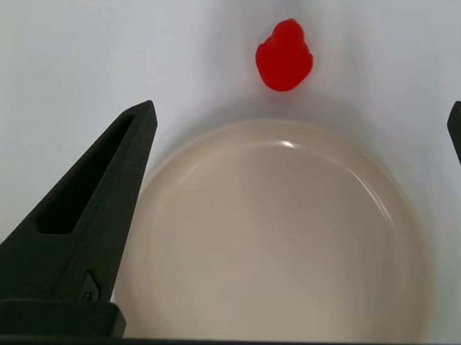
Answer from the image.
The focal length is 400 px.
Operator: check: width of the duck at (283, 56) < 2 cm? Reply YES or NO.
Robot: NO
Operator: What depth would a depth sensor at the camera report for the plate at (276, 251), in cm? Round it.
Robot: about 29 cm
